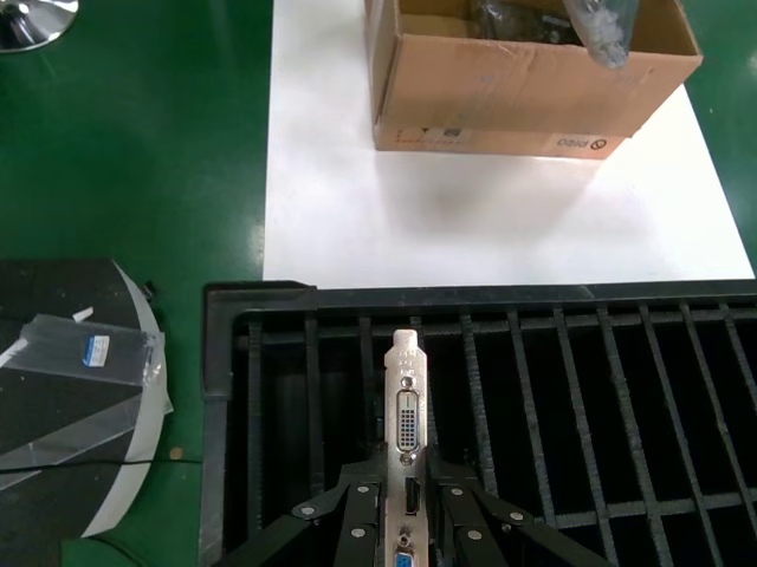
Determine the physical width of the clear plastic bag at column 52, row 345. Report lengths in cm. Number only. 10.1
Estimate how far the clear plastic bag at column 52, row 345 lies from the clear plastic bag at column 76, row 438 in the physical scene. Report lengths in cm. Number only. 17.5
